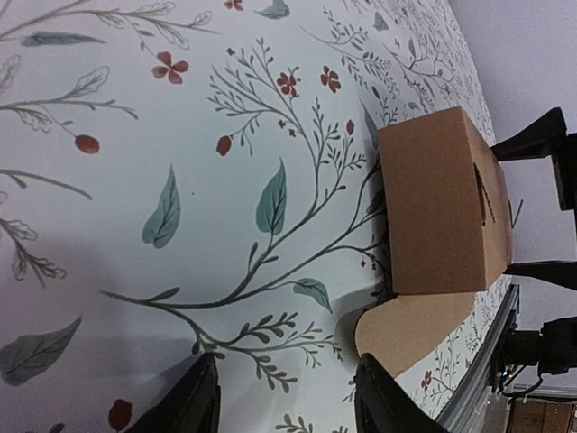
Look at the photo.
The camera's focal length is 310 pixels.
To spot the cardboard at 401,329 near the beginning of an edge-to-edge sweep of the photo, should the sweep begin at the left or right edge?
Right.
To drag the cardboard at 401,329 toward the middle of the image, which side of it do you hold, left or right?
Left.
